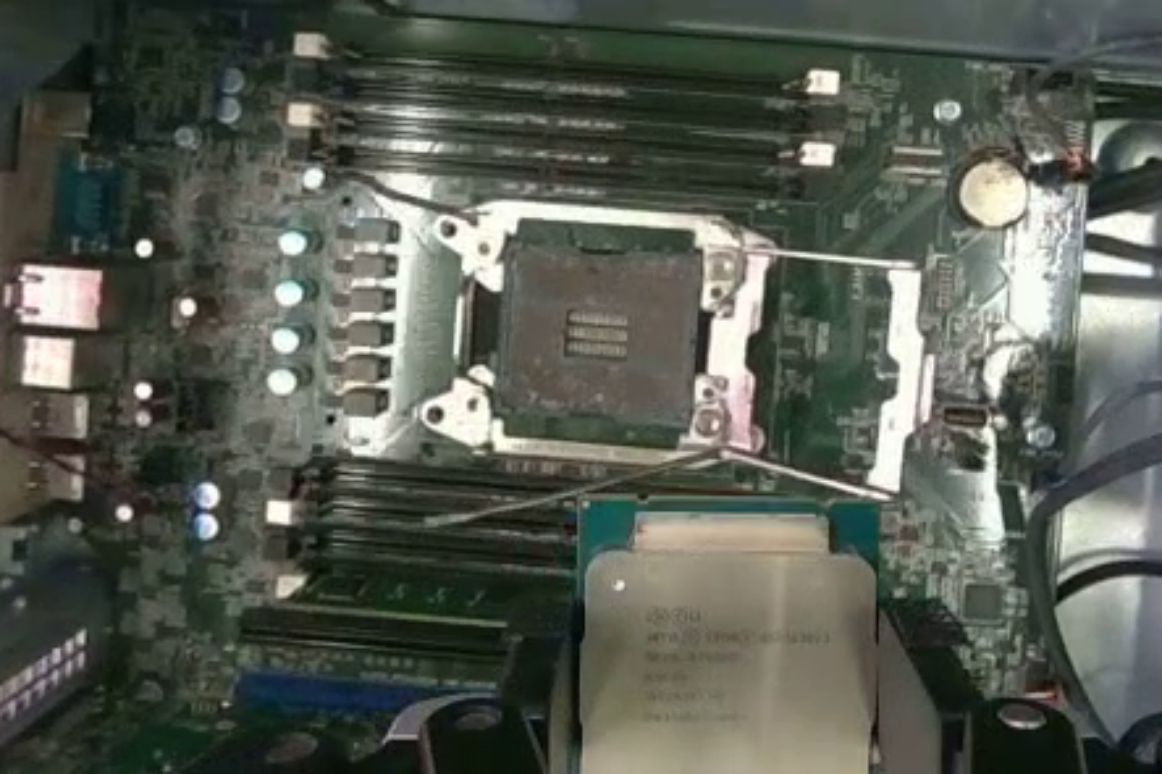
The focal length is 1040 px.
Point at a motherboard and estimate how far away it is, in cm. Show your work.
Pixel: (426, 279)
Edge pixels: (21, 400), (1052, 468)
Size in the image = sqrt((1052 - 21)**2 + (468 - 400)**2) = 1033 px
Physical size ~ 30.6 cm
Distance = focal length * physical size / size in the image = 1040 * 30.6 / 1033 = 30.8 cm
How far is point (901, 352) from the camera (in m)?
0.315
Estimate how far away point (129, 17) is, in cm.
32.0
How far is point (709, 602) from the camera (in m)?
0.148
